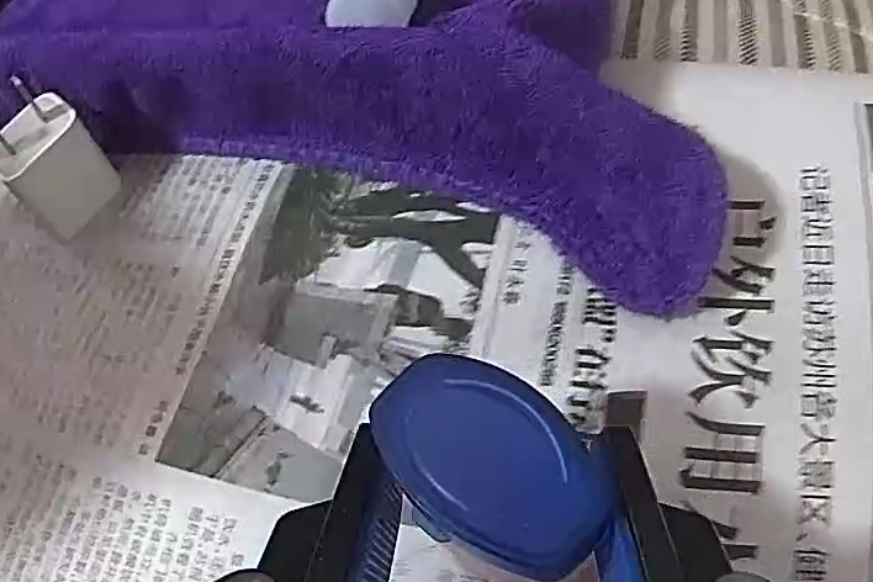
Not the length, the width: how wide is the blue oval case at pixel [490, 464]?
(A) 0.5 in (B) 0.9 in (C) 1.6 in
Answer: B
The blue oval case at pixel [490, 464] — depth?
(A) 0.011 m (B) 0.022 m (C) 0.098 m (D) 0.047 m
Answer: C
